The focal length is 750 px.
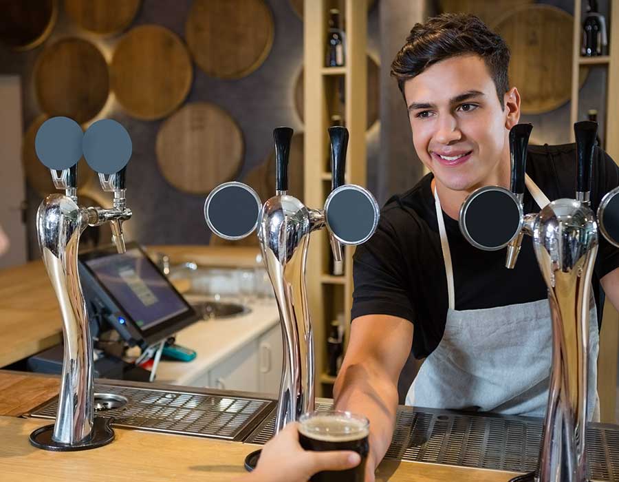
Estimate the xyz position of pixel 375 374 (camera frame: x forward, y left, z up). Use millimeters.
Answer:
(1429, -126, -254)

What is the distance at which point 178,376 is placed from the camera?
7.86 ft

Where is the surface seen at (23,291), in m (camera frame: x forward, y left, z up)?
(2.92, 1.12, -0.20)

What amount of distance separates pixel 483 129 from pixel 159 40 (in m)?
4.40

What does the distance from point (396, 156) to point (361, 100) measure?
57 cm

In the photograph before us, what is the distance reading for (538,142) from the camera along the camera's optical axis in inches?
177

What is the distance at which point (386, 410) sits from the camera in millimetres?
1331

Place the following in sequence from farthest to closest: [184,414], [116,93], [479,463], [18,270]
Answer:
[116,93]
[18,270]
[184,414]
[479,463]

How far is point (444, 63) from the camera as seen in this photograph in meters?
1.55

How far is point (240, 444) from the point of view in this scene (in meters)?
1.36

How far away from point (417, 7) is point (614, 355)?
183 cm

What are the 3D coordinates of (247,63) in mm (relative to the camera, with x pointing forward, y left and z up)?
(5391, 443, 1274)

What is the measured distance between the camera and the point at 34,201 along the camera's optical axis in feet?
20.1

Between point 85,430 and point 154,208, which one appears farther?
point 154,208

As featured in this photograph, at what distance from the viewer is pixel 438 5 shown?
454cm

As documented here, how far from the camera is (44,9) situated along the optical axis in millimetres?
5789

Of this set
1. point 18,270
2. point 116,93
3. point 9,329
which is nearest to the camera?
point 9,329

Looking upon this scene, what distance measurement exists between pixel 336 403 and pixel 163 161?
4.57 m

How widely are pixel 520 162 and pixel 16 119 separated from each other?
5.75 m

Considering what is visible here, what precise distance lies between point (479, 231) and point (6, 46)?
5781mm

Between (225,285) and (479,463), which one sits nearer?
(479,463)

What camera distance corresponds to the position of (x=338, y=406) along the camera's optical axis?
1.34m

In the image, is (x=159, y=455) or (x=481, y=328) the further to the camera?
(x=481, y=328)
